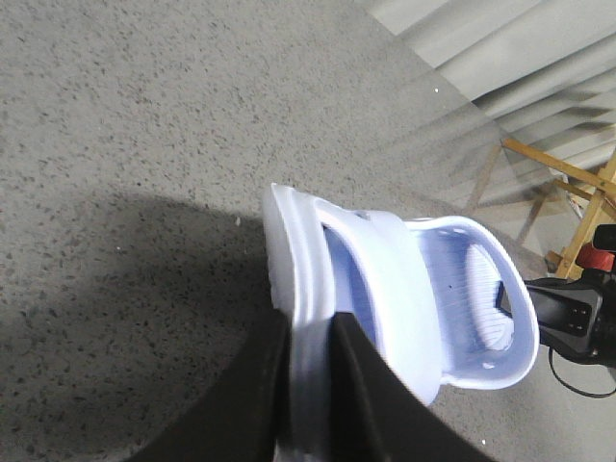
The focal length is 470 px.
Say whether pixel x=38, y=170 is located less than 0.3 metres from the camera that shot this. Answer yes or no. yes
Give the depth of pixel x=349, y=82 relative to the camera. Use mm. approximately 461 millimetres
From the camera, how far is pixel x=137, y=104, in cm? approximately 24.0 centimetres
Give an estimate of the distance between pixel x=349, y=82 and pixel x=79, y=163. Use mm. approximately 309 millimetres
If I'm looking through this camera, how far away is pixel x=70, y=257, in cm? approximately 18.8 centimetres
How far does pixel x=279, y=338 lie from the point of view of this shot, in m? approximately 0.097 metres
